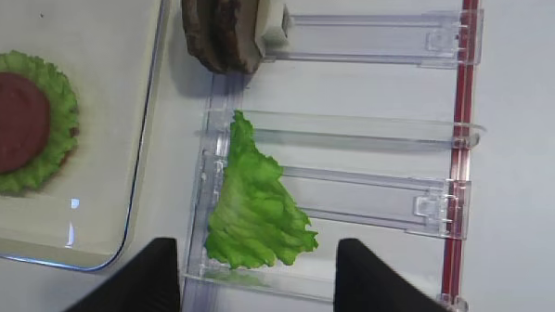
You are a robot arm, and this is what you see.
If you stood beside the camera facing the same way as the lens, which side is the red strip on, left or right?
A) left
B) right
B) right
If this image had been mistakenly mirrored left-to-right, on which side of the lettuce leaf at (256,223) would the red strip appear, right or left?
A) right
B) left
B) left
Which direction should the patty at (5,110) be nudged, left or right, to bring it sideways toward the lettuce leaf in the picture?
A) right
B) left
A) right
If you slide a card upward over the picture from the bottom, which of the patty or the lettuce leaf disappears sooner?
A) the lettuce leaf
B) the patty
A) the lettuce leaf
Which way, right or left, should you tell someone standing in front of the camera and facing it to turn so the patty is straight ahead?
A) left
B) right
B) right
